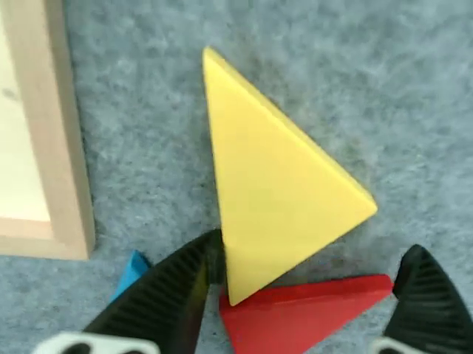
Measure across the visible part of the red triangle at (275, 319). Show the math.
True size ≈ 5.5 cm
Endpoints: (224, 325), (364, 311)
Size in the image = √((364 − 224)² + (325 − 311)²) = 141 px
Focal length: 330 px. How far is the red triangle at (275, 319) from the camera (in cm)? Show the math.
Depth = focal length × true size / size in the image = 330 × 5.5 / 141 = 12.9 cm
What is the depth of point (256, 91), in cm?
8.7
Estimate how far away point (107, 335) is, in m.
0.075
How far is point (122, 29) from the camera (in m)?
0.080
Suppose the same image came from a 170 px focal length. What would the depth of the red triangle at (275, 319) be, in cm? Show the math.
Depth = focal length × true size / size in the image = 170 × 5.5 / 141 = 6.6 cm
